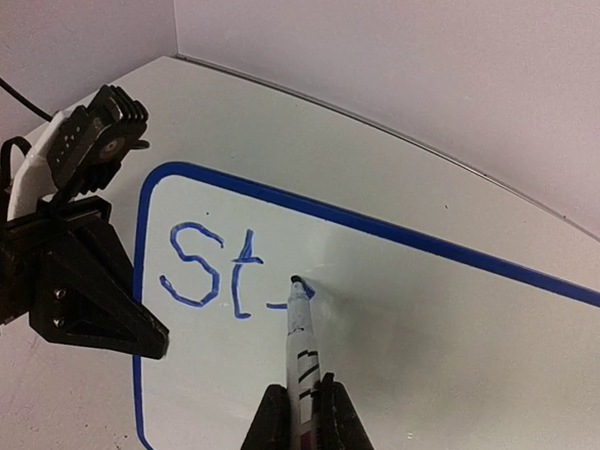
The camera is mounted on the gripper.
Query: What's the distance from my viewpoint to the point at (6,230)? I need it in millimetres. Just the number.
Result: 132
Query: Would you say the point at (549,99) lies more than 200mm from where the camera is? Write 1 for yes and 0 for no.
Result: 1
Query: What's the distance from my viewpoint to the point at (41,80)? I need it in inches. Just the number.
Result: 18.8
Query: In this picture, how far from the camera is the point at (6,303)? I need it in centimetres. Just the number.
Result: 13.5
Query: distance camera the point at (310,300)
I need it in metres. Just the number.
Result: 0.138
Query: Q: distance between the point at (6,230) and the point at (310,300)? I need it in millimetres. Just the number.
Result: 151
